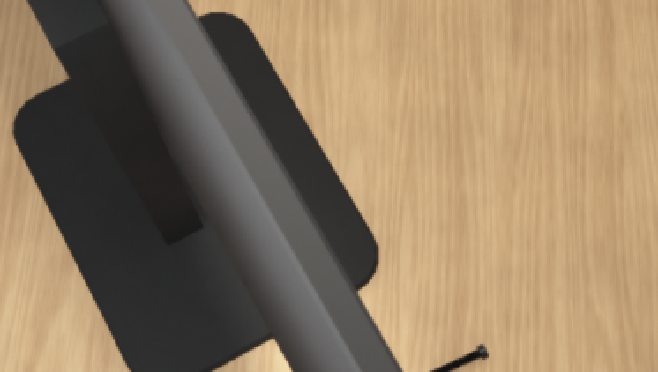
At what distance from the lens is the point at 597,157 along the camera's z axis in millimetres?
750

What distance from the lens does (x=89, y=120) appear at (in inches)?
30.07

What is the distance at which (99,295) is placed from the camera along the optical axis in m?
0.723

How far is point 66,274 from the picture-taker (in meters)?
0.739

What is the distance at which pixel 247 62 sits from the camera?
2.538ft

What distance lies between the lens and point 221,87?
0.240 m

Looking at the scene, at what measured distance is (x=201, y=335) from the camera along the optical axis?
71.1 cm

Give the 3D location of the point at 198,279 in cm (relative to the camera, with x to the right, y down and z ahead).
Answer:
(-8.0, 5.8, 72.3)

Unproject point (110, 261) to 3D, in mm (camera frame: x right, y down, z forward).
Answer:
(-135, 47, 730)

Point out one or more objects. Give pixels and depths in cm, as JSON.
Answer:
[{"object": "monitor", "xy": [182, 265], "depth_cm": 72.7}]

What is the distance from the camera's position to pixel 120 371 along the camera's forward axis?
71.6cm

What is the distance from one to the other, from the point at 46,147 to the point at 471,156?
0.275 meters
